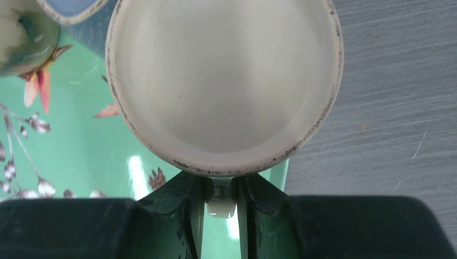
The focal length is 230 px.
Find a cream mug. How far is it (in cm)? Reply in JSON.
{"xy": [224, 67], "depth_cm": 8.6}
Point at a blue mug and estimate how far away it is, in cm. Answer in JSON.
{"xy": [81, 15], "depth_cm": 12.2}
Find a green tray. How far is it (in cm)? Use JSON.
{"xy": [92, 162], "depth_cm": 22.4}
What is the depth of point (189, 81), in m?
0.086
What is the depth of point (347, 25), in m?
0.203
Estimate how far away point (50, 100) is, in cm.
21.8
